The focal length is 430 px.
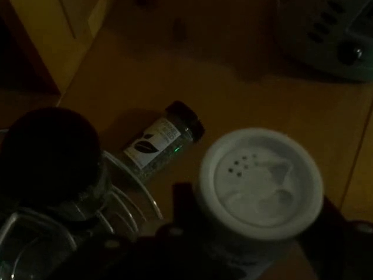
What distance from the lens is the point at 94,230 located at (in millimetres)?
290

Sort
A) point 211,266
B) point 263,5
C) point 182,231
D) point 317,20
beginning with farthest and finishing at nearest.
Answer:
point 263,5 → point 317,20 → point 182,231 → point 211,266

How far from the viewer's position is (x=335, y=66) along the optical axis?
455 mm

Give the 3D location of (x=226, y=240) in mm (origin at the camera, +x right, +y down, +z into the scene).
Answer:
(13, 33, 141)

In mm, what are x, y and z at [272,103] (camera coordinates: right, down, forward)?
(93, -38, 469)

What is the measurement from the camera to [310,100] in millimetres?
475

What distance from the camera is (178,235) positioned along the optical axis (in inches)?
4.80

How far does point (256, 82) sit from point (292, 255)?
0.19 meters

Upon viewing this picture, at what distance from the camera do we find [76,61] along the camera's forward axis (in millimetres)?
446

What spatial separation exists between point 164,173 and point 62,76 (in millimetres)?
140

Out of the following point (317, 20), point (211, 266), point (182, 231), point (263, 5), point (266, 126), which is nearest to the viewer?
point (211, 266)

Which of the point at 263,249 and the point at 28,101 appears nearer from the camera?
the point at 263,249

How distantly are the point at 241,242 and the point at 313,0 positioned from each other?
1.068 ft

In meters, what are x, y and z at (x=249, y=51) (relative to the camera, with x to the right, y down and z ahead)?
(0.069, -0.098, 0.485)

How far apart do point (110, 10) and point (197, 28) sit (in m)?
0.10

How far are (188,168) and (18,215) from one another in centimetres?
28.5

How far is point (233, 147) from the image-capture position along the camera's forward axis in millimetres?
150

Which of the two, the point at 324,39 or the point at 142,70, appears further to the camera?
the point at 142,70

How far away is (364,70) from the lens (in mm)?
453

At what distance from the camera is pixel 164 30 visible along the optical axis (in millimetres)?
482

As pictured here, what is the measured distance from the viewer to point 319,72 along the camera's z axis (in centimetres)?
48.7

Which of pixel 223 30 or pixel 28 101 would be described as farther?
pixel 223 30

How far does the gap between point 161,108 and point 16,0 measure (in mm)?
190
